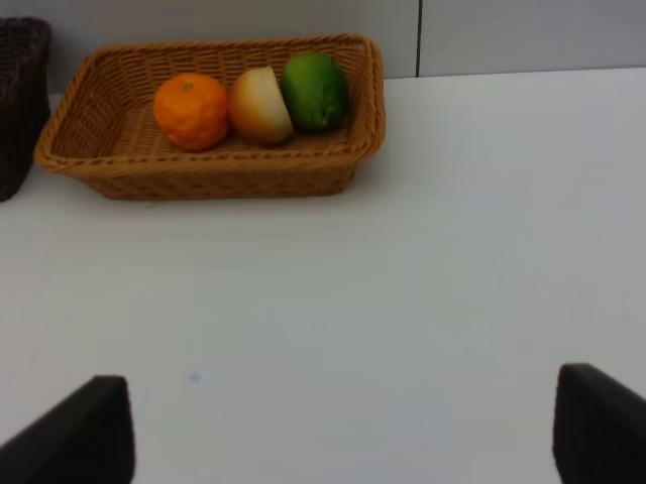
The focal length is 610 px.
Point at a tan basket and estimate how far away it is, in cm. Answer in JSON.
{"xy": [102, 138], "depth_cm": 55.7}
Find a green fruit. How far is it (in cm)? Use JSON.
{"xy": [313, 81], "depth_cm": 52.4}
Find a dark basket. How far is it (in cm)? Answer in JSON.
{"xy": [25, 37], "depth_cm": 56.5}
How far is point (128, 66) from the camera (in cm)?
58.6
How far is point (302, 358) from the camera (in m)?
0.405
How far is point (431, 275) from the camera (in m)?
0.445
